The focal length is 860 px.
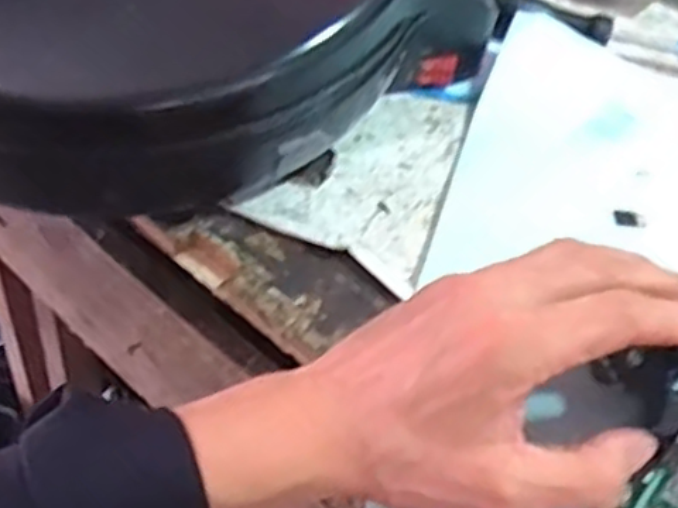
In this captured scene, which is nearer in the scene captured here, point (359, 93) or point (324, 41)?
point (324, 41)

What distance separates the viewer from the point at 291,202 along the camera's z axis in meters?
0.44

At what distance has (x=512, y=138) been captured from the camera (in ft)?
1.61

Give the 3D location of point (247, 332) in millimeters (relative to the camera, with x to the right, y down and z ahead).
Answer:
(-52, 44, 490)

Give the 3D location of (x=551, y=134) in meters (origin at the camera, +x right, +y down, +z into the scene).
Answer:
(0.118, -0.068, 0.500)

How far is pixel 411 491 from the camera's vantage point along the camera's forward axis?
1.048 ft

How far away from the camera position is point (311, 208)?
444 mm

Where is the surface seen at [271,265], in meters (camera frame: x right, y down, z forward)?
(-0.033, 0.006, 0.417)

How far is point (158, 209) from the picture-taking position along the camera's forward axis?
0.41 m

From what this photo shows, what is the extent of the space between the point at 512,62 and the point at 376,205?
13.6cm

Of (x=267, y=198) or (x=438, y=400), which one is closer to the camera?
(x=438, y=400)

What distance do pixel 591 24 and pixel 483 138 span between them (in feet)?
0.41

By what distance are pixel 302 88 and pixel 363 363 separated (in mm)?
133

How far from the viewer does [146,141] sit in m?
0.37

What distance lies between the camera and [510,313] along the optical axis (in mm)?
315

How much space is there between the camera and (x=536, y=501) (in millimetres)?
312

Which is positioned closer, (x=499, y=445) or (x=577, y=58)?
(x=499, y=445)

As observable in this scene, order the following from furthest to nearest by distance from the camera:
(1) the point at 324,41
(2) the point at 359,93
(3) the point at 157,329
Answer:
(3) the point at 157,329, (2) the point at 359,93, (1) the point at 324,41

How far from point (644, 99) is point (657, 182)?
0.213 feet

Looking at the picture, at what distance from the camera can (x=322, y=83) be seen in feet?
1.32

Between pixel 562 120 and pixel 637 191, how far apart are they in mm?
58

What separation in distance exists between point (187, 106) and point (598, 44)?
29.6 centimetres

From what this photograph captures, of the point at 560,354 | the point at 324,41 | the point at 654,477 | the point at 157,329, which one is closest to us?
the point at 560,354
